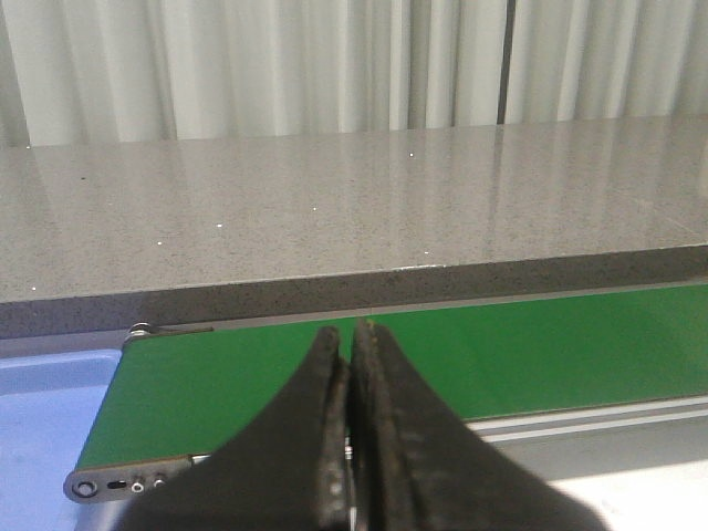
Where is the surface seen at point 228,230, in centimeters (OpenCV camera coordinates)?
(-15.4, -1.3, 66.0)

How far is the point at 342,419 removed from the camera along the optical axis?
91 millimetres

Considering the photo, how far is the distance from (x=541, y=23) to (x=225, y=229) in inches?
31.73

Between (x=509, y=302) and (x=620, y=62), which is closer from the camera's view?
(x=509, y=302)

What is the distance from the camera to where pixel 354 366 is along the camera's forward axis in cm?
11.7

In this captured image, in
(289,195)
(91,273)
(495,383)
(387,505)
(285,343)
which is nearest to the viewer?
(387,505)

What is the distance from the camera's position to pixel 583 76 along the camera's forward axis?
1.162m

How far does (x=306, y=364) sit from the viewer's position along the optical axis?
0.102 metres

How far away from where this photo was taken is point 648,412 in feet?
1.319

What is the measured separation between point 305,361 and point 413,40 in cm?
108.1

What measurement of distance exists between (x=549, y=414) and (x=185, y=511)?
0.387 m

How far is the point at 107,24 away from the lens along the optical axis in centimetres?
97.5

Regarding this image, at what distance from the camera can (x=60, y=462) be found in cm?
45.0

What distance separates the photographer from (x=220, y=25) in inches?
40.17

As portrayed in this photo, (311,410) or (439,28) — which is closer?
(311,410)

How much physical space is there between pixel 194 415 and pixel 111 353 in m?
0.189

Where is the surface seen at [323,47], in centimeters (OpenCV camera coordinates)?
(-6.1, -37.9, 106.5)

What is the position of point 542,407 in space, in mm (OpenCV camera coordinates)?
(138, 122, 401)

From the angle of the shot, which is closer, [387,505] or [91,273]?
[387,505]

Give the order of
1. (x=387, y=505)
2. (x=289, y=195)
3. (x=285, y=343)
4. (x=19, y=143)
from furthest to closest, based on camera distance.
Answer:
(x=19, y=143) → (x=289, y=195) → (x=285, y=343) → (x=387, y=505)

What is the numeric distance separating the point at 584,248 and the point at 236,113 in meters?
0.750

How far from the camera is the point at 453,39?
3.597 ft

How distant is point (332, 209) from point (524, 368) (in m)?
0.358
